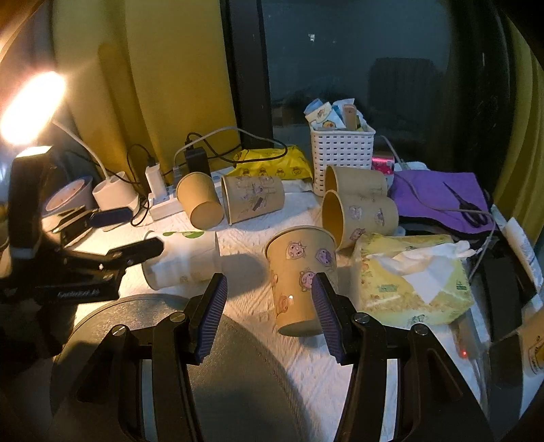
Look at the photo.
1. How far does the camera sit from point 370,258?
Maybe 17 cm.
2. Give me the range from the camera to the sticker cup at 301,278.
That's 16 cm.
3. Can you tell me whether point 402,292 or point 262,302 is closer to the camera?
Point 402,292.
4. How much distance lies between point 262,302 and the sticker cup at 301,278, point to point?
Looks like 7 cm.
5. what depth is point 183,109 at
Its depth is about 31 cm.
6. Range to point 135,170?
I'd estimate 36 cm.
7. How far is it from point 402,292 over to point 370,258?
Around 5 cm, point to point.
8. From where this photo was taken, how far away is point 326,260?
Close to 17 cm.
